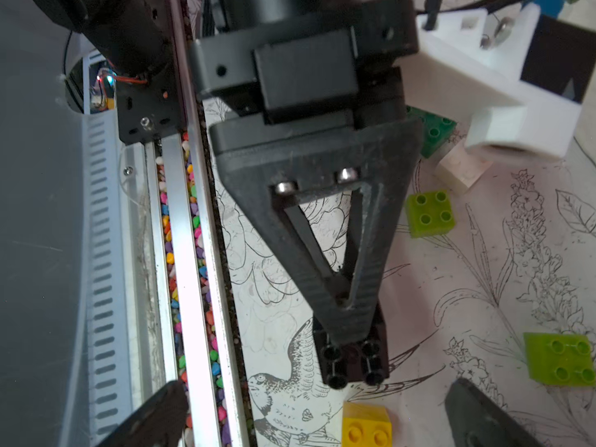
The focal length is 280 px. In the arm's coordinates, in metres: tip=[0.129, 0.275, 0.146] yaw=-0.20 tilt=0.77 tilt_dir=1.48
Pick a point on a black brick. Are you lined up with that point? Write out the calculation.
Black brick: at (351, 369)
Going straight down, the gripper lands at: (324, 382)
Offset right in the picture: about 0.012 m
Offset up in the picture: about 0.006 m
Picture right, in the arm's axes = (cos(yaw), sin(yaw)) = (cos(-0.20), sin(-0.20)) = (0.980, -0.199)
Picture up, in the arm's axes = (-sin(yaw), cos(yaw)) = (0.199, 0.980)
Move = offset right * picture right + offset up * picture up = 0.012 * (0.980, -0.199) + 0.006 * (0.199, 0.980) = (0.013, 0.003) m
New position = tip + move = (0.129, 0.275) + (0.013, 0.003) = (0.142, 0.278) m
Length of the move = sqrt(0.013^2 + 0.003^2) = 0.013 m
Lined up (within 0.02 m)? 0.013 < 0.02, so yes
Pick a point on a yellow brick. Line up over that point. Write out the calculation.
Yellow brick: at (366, 443)
Going straight down, the gripper lands at: (324, 382)
Offset right in the picture: about 0.021 m
Offset up in the picture: about -0.044 m
Picture right, in the arm's axes = (cos(yaw), sin(yaw)) = (cos(-0.20), sin(-0.20)) = (0.980, -0.199)
Picture up, in the arm's axes = (-sin(yaw), cos(yaw)) = (0.199, 0.980)
Move = offset right * picture right + offset up * picture up = 0.021 * (0.980, -0.199) + (-0.044) * (0.199, 0.980) = (0.012, -0.047) m
New position = tip + move = (0.129, 0.275) + (0.012, -0.047) = (0.141, 0.228) m
Length of the move = sqrt(0.012^2 + (-0.047)^2) = 0.049 m
Lined up to begin with (within 0.02 m)? 0.049 >= 0.02, so no
